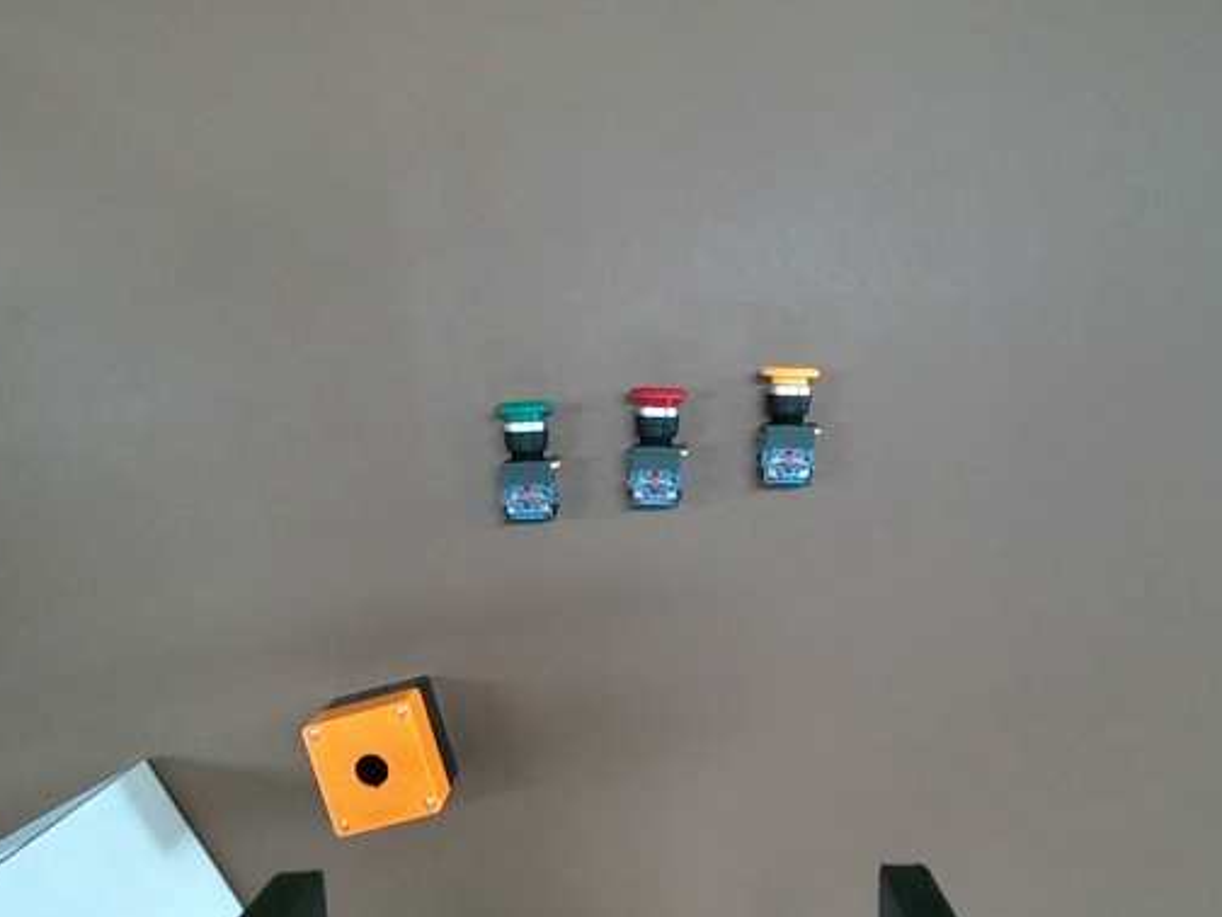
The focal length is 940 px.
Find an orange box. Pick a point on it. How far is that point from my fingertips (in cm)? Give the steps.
Where the fingertips would meet: pixel (603, 884), depth: about 16.4 cm
Orange box: pixel (381, 755), depth: about 60.5 cm
Forward = object depth - fingertip depth = 60.5 - 16.4 = 44.1 cm
Right of the fingertips: about -17.2 cm
Down from the fingertips: about 7.8 cm
Total distance = sqrt(forward^2 + right^2 + down^2) = sqrt(44.1^2 + (-17.2)^2 + 7.8^2) = 48.0 cm
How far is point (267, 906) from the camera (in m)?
0.136
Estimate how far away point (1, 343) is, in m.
0.624
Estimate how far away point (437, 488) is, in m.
0.646
